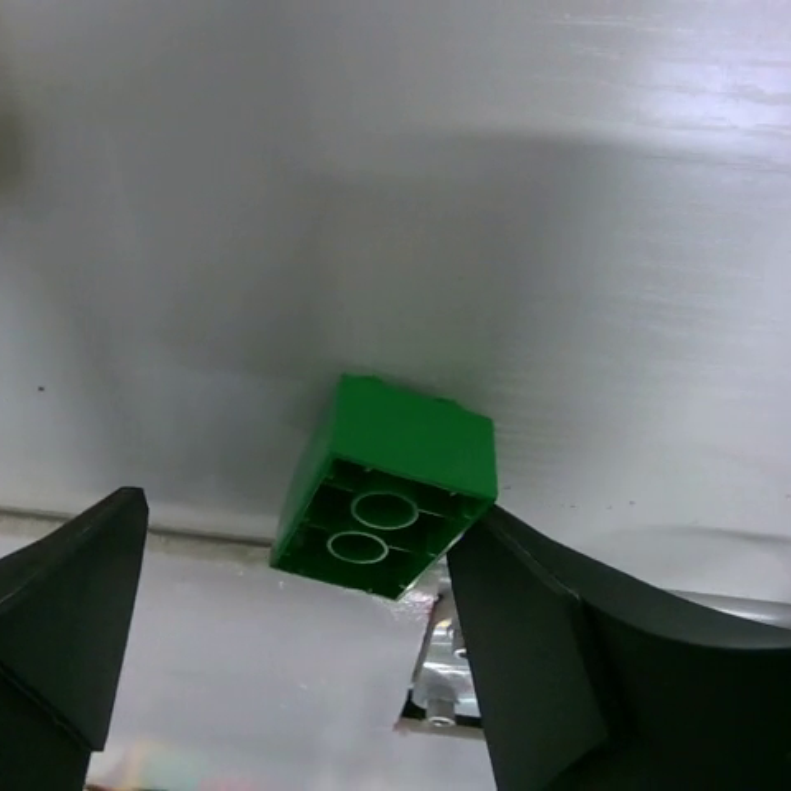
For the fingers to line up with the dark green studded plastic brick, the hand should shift 0.7 inches right.
